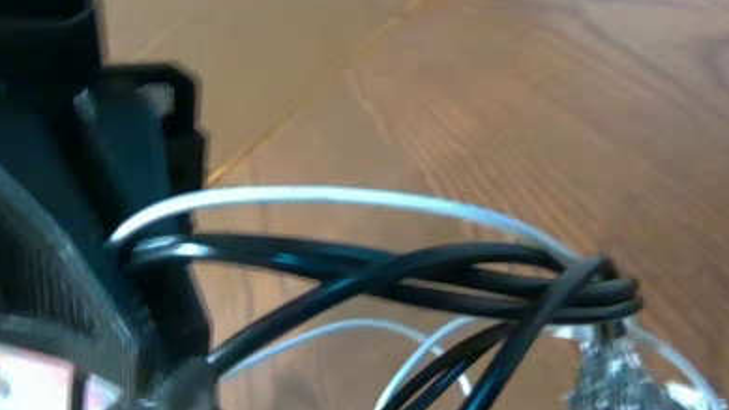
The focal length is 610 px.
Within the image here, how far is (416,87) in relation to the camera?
76.6cm

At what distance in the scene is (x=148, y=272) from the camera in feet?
0.443

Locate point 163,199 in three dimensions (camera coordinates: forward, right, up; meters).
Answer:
(0.151, -0.049, 0.001)

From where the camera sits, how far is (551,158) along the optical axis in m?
0.525

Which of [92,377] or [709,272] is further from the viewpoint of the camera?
[709,272]

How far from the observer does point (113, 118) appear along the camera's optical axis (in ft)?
0.529

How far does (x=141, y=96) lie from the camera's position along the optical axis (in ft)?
0.568

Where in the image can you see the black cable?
(407, 291)

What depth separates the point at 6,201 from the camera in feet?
0.445

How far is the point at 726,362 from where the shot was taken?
12.95 inches

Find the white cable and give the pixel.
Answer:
[334, 195]

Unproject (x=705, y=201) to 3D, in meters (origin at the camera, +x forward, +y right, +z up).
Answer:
(0.400, 0.229, 0.003)

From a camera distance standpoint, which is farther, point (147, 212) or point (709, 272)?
point (709, 272)

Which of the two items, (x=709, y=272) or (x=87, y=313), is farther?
(x=709, y=272)

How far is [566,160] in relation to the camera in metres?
0.511

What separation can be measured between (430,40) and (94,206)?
73.6cm

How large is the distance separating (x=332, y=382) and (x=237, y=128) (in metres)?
0.562

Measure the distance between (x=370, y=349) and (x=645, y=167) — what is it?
10.44 inches

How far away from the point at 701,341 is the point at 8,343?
345 mm
